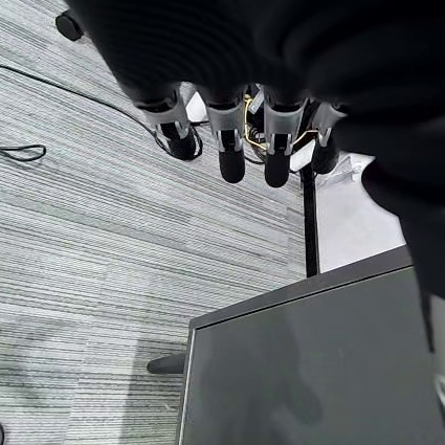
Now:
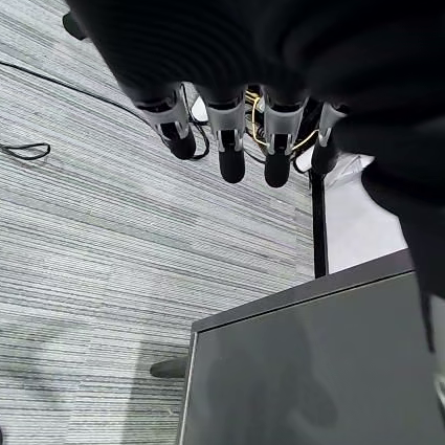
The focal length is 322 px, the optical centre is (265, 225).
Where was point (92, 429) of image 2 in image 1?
[92, 425]
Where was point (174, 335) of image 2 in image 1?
[170, 333]
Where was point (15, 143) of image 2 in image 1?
[9, 145]
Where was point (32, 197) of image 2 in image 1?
[28, 198]
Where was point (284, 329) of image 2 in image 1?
[277, 326]
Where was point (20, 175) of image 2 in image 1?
[15, 176]
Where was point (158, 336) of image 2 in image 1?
[155, 334]
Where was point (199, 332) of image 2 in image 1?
[197, 329]
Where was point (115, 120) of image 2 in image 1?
[109, 121]
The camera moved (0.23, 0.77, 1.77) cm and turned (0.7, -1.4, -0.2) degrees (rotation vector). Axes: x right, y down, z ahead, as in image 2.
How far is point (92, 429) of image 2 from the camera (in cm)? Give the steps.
Match in image 1: (92, 425)
Lens distortion: small
Corrected for the turn = (92, 425) rotated by (-0.7, 1.4, 0.2) degrees = (100, 427)
Disparity in x = 100 − 92 = 8 px, too small to triangulate
Estimated depth ≈ 51.4 cm
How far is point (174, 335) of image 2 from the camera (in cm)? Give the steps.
Match in image 1: (170, 333)
Lens distortion: small
Corrected for the turn = (170, 333) rotated by (-0.7, 1.4, 0.2) degrees = (178, 336)
Disparity in x = 178 − 174 = 4 px, too small to triangulate
Estimated depth ≈ 64.4 cm
